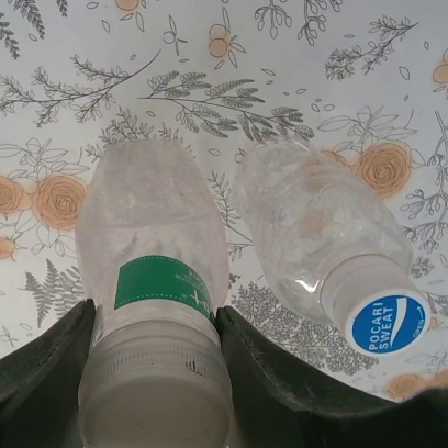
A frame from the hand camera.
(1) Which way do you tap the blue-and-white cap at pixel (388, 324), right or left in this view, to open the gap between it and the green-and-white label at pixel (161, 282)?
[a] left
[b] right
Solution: b
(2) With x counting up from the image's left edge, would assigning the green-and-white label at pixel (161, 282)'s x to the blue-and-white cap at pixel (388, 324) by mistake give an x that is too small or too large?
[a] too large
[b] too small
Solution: b
